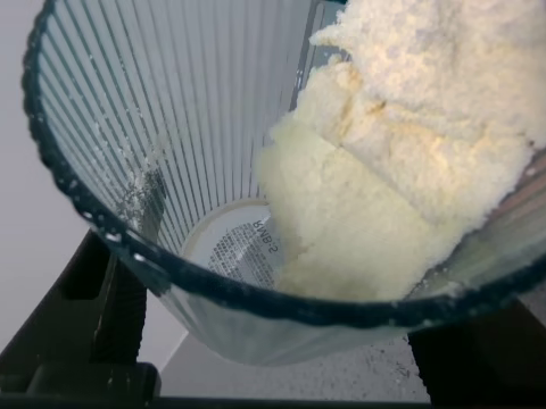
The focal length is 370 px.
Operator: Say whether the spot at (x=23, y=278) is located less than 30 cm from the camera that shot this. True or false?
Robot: false
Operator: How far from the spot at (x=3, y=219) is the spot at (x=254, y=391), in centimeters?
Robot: Estimated: 37.8 cm.
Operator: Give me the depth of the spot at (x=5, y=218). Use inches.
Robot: That's 17.3 in.
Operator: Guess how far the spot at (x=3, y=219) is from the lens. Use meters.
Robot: 0.441 m or so.
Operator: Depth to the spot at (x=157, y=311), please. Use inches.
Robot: The spot at (x=157, y=311) sits about 24.9 in away.
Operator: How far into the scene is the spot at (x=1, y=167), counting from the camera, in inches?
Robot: The camera is 16.1 in from the spot at (x=1, y=167).
